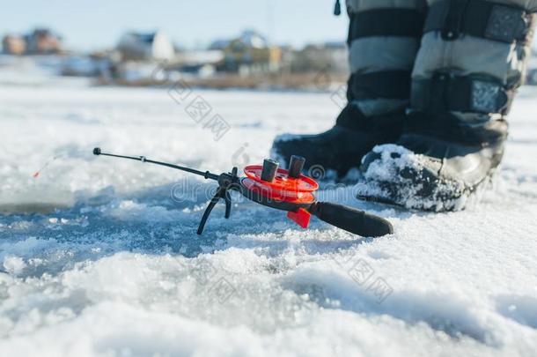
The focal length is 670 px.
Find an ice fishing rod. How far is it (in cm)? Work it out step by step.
Position in the image: (281, 195)
Edges: (96, 147), (392, 226)
Size in pixels = √((392 - 96)² + (226 - 147)²) = 306 px
Actual size ≈ 35.5 cm
Distance from the camera = focal length · actual size / size in pixels = 670 · 35.5 / 306 = 77.7 cm
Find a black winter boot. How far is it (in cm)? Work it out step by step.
Position in the image: (434, 163)
Edges: (358, 188), (504, 138)
Size in pixels = √((504 - 358)² + (188 - 138)²) = 154 px
Actual size ≈ 21.6 cm
Distance from the camera = focal length · actual size / size in pixels = 670 · 21.6 / 154 = 94.0 cm
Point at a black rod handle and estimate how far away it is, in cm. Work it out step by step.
Position in the image: (352, 219)
Edges: (311, 207), (393, 232)
Size in pixels = √((393 - 311)² + (232 - 207)²) = 86 px
Actual size ≈ 10.0 cm
Distance from the camera = focal length · actual size / size in pixels = 670 · 10.0 / 86 = 77.9 cm
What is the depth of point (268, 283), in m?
0.698
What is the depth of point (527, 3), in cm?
95.9
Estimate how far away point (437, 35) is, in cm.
99.2
